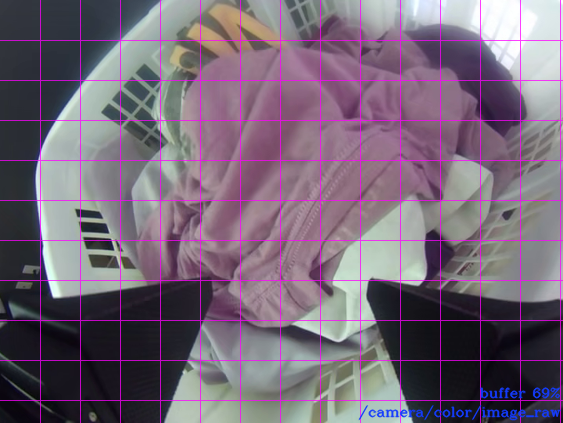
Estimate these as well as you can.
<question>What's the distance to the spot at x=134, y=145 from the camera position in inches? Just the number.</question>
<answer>11.8</answer>
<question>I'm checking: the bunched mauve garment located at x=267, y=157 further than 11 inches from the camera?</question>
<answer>No.</answer>
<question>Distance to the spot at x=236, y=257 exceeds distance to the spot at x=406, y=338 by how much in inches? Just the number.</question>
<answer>4.0</answer>
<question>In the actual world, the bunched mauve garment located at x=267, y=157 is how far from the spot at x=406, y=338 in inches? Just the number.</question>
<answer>4.8</answer>
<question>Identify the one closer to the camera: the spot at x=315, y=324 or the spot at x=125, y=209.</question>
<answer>spot at x=315, y=324</answer>
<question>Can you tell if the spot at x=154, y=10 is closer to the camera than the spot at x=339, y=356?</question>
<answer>No.</answer>
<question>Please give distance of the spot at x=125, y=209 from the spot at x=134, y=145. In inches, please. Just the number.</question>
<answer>4.0</answer>
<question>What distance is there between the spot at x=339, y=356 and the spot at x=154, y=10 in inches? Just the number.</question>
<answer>14.9</answer>
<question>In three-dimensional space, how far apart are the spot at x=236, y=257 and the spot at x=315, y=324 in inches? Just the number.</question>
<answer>2.8</answer>
